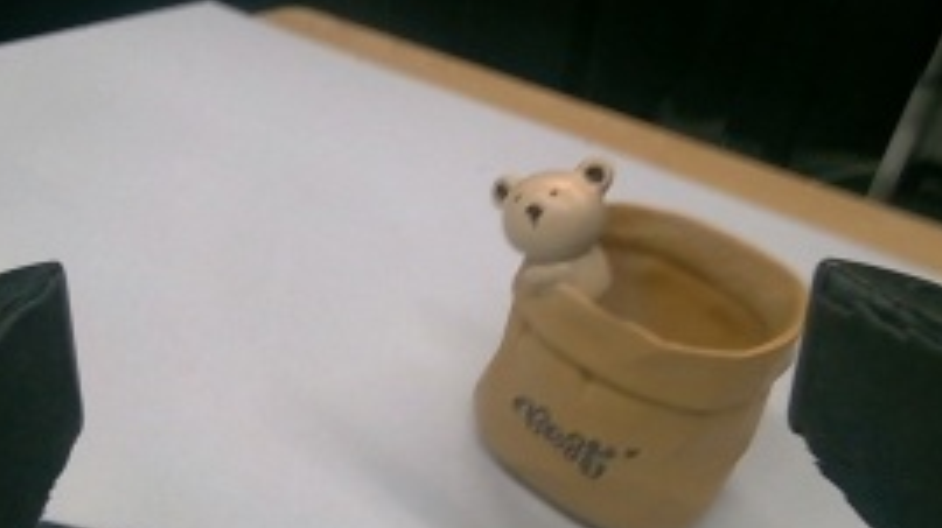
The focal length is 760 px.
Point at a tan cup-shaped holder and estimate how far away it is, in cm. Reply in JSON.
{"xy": [628, 379], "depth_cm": 19.8}
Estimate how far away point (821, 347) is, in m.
0.079
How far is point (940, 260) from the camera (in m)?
0.395
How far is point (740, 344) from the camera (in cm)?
23.5
